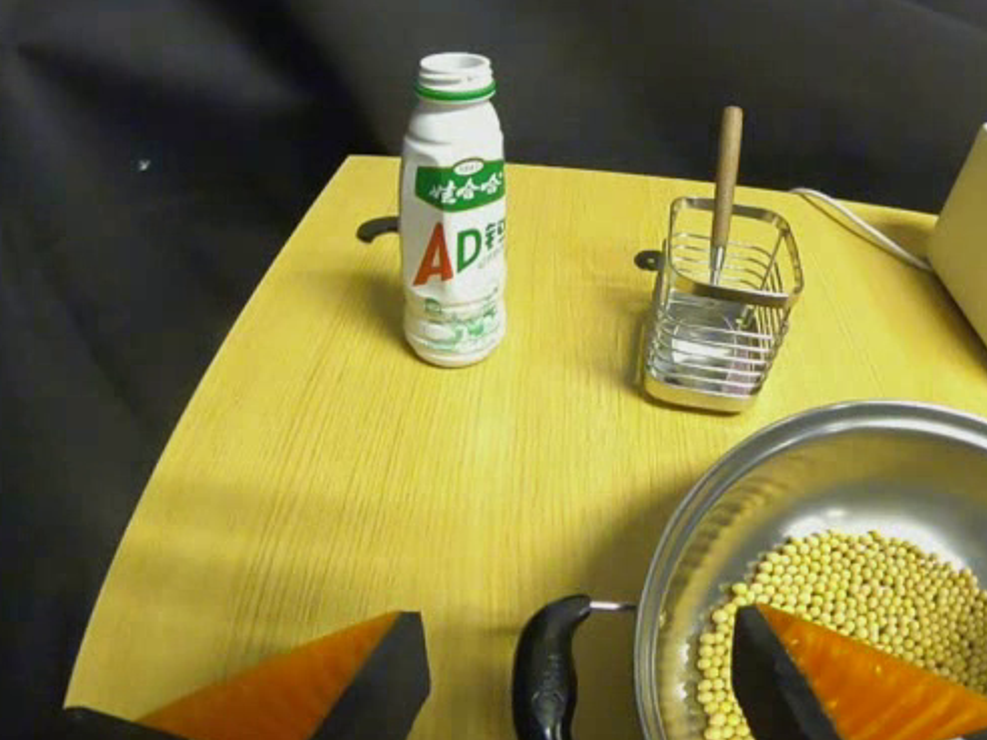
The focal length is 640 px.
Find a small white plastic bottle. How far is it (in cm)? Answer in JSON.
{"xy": [450, 143], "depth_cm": 29.7}
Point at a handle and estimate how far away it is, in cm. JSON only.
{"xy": [727, 159], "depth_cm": 38.3}
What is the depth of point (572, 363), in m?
0.403
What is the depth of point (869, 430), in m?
0.278
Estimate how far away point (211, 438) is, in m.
0.306
